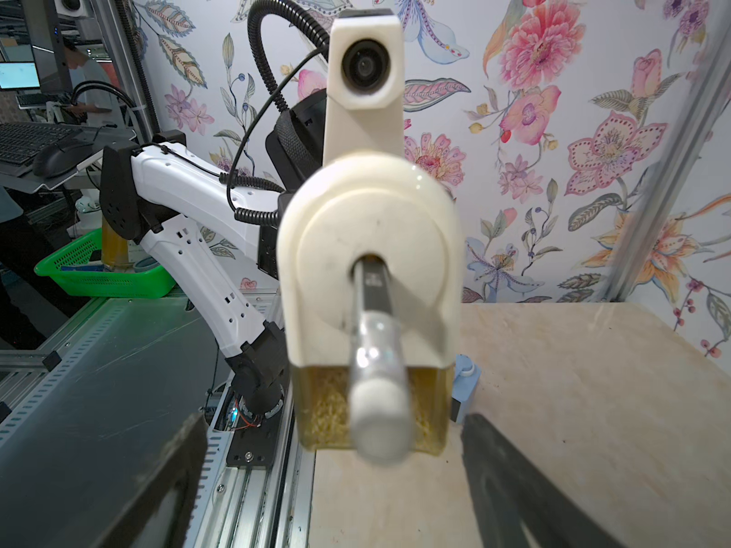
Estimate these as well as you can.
What's the distance from my viewpoint to the surface at (682, 315)? [mm]
=> 681 millimeters
How far from the camera would you say the surface at (197, 144) is? [mm]
=> 621 millimeters
The surface at (570, 350) from the surface at (197, 144), distance? [mm]
=> 866 millimeters
camera to the surface at (89, 265) longer than camera to the surface at (475, 74)?
=> yep
I'd like to know the distance between the surface at (89, 265) and the surface at (682, 315). [mm]
=> 1370 millimeters
Range to the surface at (233, 406)? [mm]
=> 525 millimeters
